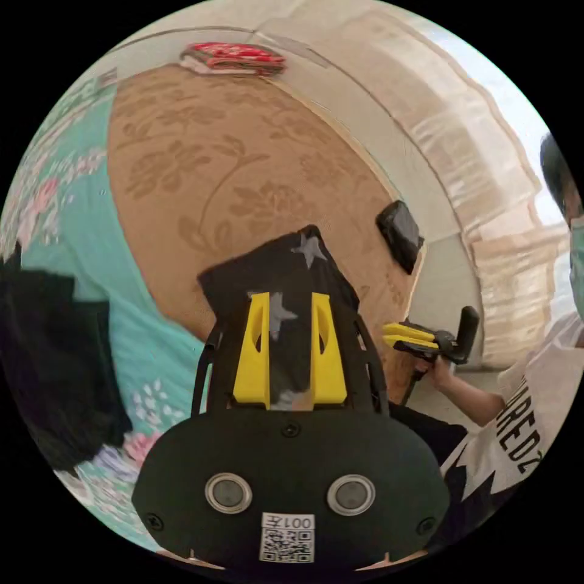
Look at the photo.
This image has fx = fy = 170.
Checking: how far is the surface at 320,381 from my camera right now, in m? Roughly 0.068 m.
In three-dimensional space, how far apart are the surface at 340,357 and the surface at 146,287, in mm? Roughly 250 mm in a straight line.
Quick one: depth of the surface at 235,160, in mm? Close to 278 mm.
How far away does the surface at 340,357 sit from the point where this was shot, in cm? It's 7.8 cm away.
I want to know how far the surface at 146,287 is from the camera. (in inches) 7.1 in, roughly.
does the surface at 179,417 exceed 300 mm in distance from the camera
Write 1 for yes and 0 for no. 0
